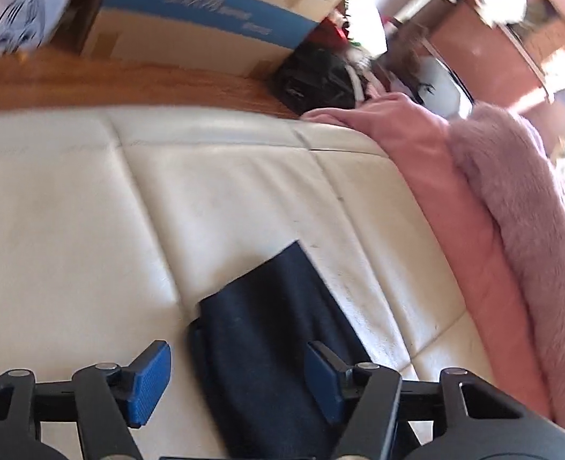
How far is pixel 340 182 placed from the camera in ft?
1.126

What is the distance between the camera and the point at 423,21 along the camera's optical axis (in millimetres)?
1526

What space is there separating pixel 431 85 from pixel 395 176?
3.404ft

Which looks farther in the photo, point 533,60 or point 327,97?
point 533,60

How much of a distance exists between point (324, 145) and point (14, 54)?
0.727m

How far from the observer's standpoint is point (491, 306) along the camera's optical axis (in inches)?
16.02

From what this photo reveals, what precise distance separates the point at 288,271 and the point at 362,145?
24.6cm

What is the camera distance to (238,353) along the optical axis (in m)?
0.181

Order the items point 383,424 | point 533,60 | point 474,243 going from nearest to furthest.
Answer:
point 383,424 → point 474,243 → point 533,60

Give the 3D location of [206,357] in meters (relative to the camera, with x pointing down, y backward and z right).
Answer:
(0.058, -0.173, -0.034)

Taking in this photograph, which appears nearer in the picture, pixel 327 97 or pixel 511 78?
pixel 327 97

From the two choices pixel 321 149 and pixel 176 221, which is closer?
pixel 176 221

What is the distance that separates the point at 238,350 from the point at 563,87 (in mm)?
2038

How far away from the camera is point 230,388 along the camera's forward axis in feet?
0.556

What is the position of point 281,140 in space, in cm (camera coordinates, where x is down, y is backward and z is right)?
(-7.3, -32.0, 0.0)

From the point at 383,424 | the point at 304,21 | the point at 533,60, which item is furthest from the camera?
the point at 533,60

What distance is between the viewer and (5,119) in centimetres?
17.0

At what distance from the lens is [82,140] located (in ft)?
0.643

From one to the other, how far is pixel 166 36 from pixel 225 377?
888 mm

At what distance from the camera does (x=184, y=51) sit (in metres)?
0.916

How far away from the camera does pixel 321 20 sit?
107.1 cm

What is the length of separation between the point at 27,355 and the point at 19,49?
82.1cm

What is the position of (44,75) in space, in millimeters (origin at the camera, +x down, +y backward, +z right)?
(-331, -681, -483)
